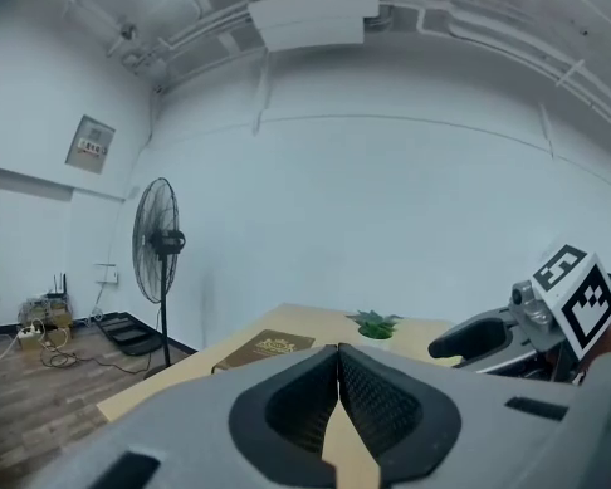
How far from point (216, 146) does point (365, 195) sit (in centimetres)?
135.0

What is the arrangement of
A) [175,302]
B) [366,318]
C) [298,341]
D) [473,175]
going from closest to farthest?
[298,341]
[366,318]
[473,175]
[175,302]

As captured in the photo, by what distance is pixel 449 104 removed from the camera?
1037 mm

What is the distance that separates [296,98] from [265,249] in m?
1.264

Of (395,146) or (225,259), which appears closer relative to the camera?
(395,146)

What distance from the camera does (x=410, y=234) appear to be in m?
1.079

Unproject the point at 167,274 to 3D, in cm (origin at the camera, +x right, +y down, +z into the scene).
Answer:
(-91.2, 19.0, 113.1)

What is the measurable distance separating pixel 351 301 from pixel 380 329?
692 mm

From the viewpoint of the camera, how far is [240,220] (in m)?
1.410

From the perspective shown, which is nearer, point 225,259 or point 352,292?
point 352,292

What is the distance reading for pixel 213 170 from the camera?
152.7cm

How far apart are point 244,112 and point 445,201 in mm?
1772

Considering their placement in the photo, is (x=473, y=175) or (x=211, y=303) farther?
(x=211, y=303)

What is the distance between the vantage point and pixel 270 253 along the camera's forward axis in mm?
1324

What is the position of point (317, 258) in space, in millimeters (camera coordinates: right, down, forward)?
(77, 90, 1232)

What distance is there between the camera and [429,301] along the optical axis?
3.330 feet

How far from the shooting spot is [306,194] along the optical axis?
4.210 ft

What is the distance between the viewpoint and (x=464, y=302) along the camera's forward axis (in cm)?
94.3

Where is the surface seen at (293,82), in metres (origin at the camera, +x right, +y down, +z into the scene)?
(-0.144, -1.434, 1.408)

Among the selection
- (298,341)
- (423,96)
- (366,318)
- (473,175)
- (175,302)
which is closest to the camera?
(298,341)

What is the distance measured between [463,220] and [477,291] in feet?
1.575

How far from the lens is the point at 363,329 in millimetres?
502

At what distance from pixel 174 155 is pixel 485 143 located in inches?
109.28
